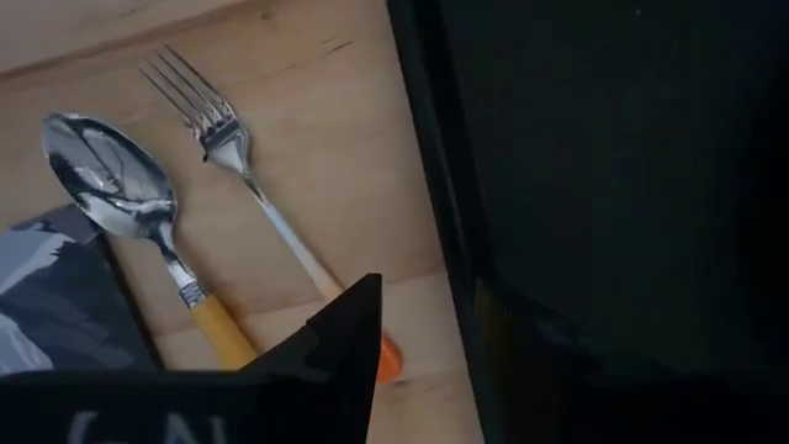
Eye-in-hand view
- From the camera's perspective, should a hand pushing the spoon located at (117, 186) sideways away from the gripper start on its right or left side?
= right
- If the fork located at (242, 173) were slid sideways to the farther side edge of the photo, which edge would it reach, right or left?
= right
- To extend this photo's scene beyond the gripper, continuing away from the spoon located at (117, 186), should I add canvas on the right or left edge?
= right
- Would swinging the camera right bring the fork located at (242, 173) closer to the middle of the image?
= no
